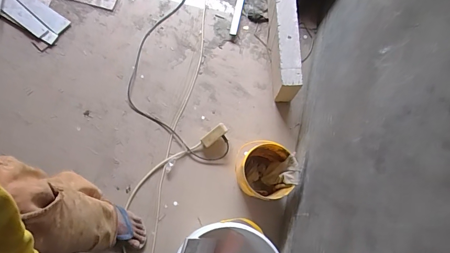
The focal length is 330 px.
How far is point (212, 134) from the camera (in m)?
1.23
